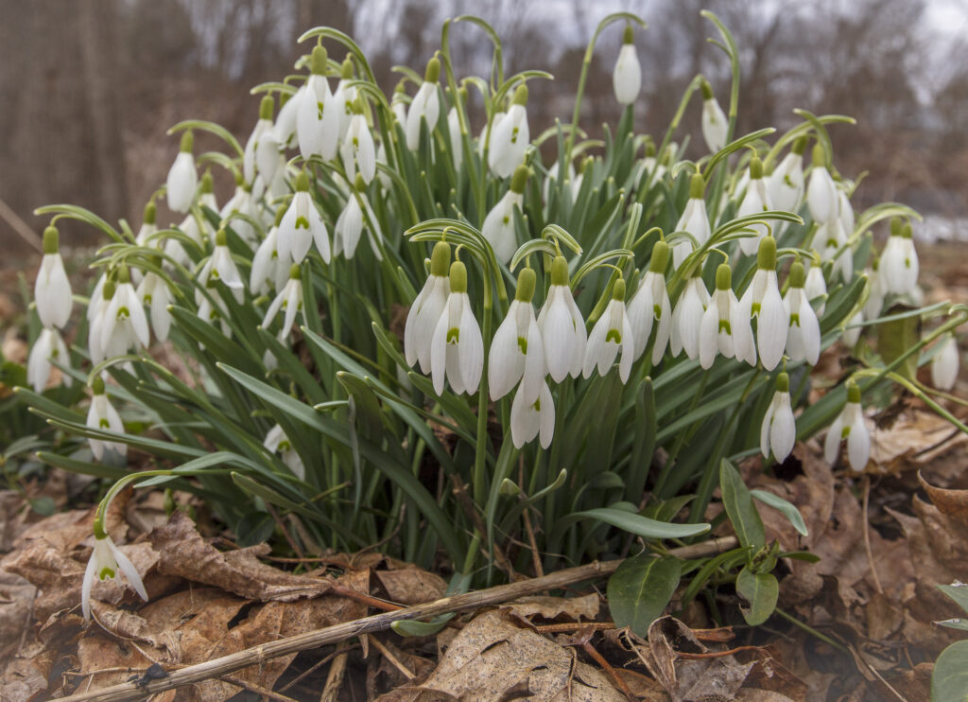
### Between the pale white flower bell seen at (518, 347) and the dry brown leaf seen at (228, 566), which is further from where the shot was taken?
the dry brown leaf

### Pick the farther one: the spot at pixel (444, 307) or the spot at pixel (862, 547).
the spot at pixel (862, 547)

### What's the difference between how far the spot at pixel (967, 527) is and how far the spot at pixel (751, 307) is from the camera? In cm, please.
~5.0 cm

### Give me the range from the camera to the green leaf seen at (740, 507). In cm, please.
~27.9 cm

### how far away is the pale white flower bell seen at (518, 347) from the dry brown leaf seen at (228, 566)
In cm, please.
~10.7 cm

